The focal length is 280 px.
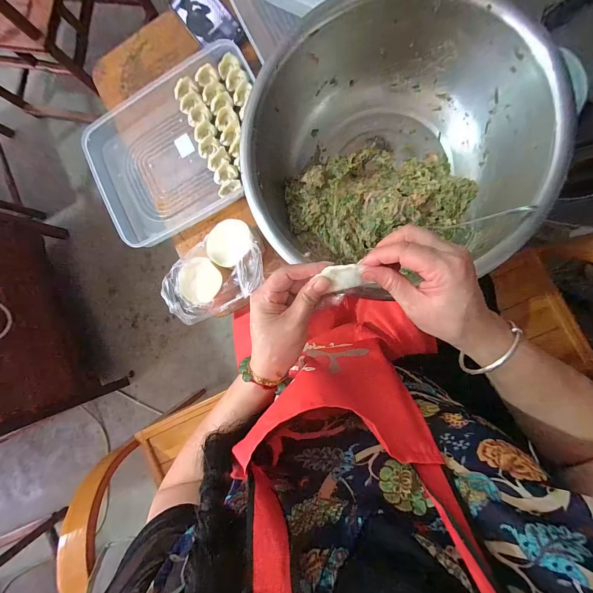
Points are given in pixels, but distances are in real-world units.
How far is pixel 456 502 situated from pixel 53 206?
1925 millimetres

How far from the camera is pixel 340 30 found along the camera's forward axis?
0.383 metres

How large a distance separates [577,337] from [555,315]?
0.180 ft

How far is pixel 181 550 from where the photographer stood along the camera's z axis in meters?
0.180

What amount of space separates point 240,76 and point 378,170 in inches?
11.52

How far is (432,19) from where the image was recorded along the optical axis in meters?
0.370

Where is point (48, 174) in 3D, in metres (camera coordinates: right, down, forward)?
(-1.249, -0.614, 1.409)

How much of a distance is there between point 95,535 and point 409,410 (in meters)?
0.686

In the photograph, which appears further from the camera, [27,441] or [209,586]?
[27,441]

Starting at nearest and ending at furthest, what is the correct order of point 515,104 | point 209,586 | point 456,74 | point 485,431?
point 209,586, point 485,431, point 515,104, point 456,74

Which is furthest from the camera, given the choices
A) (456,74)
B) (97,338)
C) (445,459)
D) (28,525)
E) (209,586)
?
(28,525)

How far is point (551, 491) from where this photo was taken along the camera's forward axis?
17.9 centimetres

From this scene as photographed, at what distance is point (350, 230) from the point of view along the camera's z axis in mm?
411

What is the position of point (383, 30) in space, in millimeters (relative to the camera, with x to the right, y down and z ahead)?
(121, -372, 391)

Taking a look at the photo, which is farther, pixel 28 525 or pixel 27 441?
pixel 28 525

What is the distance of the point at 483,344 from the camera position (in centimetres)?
24.2

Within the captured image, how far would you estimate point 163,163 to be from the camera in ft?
1.756

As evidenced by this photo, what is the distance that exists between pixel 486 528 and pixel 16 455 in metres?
1.737

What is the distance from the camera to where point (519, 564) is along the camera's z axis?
0.504ft

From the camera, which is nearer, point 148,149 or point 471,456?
point 471,456

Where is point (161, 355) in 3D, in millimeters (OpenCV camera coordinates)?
(-550, 241, 1143)

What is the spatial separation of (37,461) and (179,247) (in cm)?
140.3

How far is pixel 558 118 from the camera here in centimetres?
32.0
